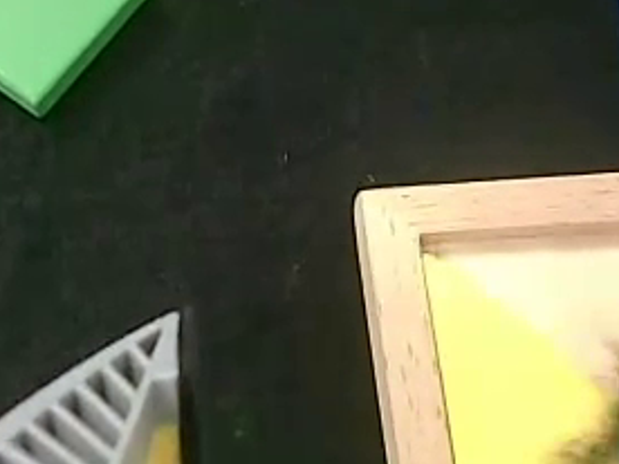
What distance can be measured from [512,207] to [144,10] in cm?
8.2

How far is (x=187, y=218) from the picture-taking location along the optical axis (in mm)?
192

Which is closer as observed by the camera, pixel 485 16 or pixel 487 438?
pixel 487 438

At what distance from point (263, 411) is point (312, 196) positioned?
4.2 cm

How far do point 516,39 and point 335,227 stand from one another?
55mm

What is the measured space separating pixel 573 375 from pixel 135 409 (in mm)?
105

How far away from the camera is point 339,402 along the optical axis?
18.7 centimetres

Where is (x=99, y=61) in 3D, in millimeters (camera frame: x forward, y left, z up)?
(198, 41, 34)

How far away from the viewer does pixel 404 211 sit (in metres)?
0.193

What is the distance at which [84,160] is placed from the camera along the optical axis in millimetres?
193

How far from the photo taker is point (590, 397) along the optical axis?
0.190m

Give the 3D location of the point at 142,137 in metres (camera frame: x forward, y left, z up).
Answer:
(0.195, 0.032, 0.018)

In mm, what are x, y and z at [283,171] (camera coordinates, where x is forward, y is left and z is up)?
(197, 5, 12)

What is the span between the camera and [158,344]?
0.395 feet

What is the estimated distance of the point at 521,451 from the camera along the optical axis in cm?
18.6

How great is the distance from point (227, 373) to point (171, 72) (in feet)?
0.197

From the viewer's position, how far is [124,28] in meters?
0.200

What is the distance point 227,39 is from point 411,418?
0.081 meters

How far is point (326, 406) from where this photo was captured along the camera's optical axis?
187mm
